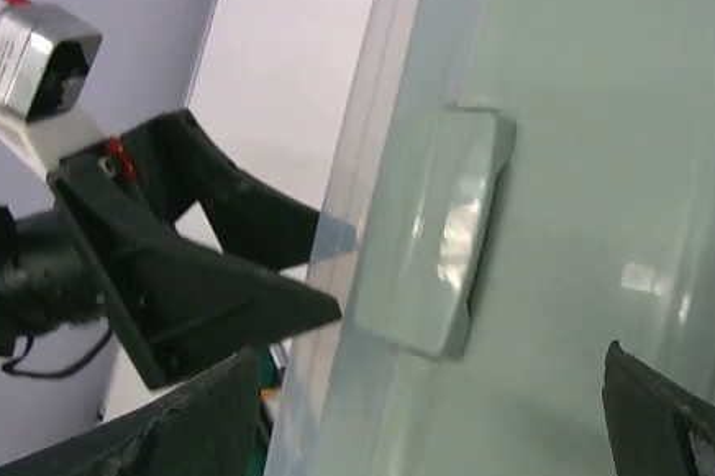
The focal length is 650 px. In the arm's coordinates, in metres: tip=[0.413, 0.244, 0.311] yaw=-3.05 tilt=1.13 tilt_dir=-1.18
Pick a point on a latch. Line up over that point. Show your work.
Latch: at (443, 237)
Spot straight below the gripper: (699, 381)
Gap right in the picture ~ -0.038 m
Gap up in the picture ~ 0.049 m
Picture right, in the arm's axes = (cos(yaw), sin(yaw)) = (cos(-3.05), sin(-3.05)) = (-0.996, -0.091)
Picture up, in the arm's axes = (-sin(yaw), cos(yaw)) = (0.091, -0.996)
Move = gap right * picture right + gap up * picture up = -0.038 * (-0.996, -0.091) + 0.049 * (0.091, -0.996) = (0.042, -0.045) m
New position = tip + move = (0.413, 0.244) + (0.042, -0.045) = (0.455, 0.199) m
Length of the move = sqrt(0.042**2 + (-0.045)**2) = 0.062 m
Lined up already (within 0.02 m)? 0.062 >= 0.02, so no
